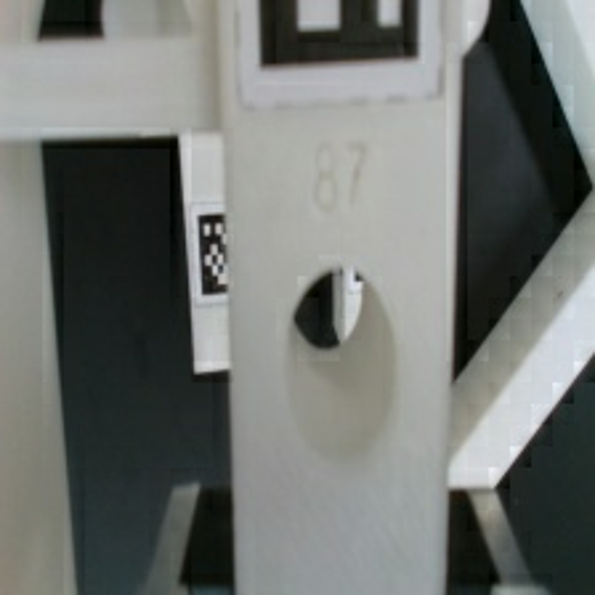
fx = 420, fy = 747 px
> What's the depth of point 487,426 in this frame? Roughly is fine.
197 mm
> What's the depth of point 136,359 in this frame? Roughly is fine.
219 mm
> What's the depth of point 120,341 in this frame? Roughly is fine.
217 mm
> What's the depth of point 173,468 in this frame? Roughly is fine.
228 mm
